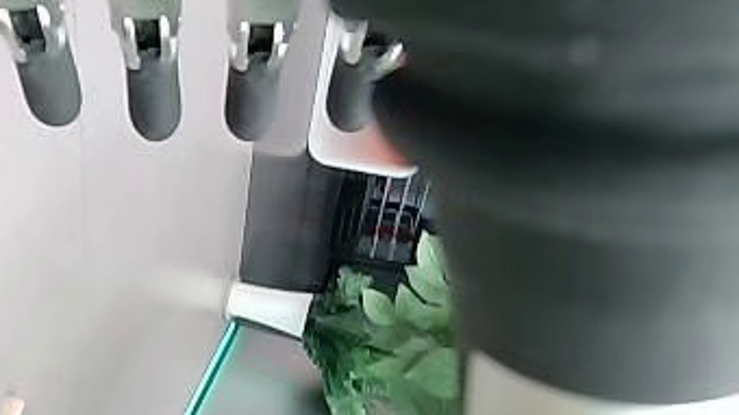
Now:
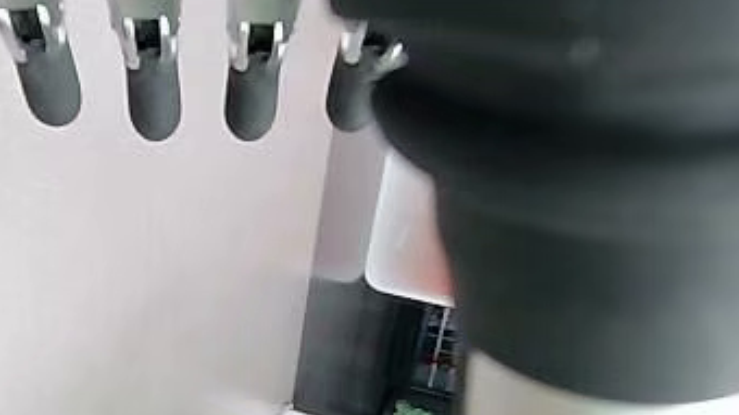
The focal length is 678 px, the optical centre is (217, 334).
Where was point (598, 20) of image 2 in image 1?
on the gripper
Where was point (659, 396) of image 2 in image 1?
on the gripper
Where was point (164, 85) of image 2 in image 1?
on the gripper
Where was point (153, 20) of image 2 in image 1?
on the gripper
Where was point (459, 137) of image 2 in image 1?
on the gripper
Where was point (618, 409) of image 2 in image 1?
on the gripper
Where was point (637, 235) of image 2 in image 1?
on the gripper
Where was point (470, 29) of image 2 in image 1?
on the gripper
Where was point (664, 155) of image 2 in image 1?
on the gripper
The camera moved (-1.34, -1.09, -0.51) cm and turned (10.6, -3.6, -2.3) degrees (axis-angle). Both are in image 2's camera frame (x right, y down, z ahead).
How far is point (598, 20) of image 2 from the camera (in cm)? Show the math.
Match in image 1: it moves with the camera, so can't triangulate
Depth by eye ≈ 4.7 cm
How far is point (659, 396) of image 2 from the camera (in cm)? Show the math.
Match in image 1: it moves with the camera, so can't triangulate
Depth by eye ≈ 6.2 cm
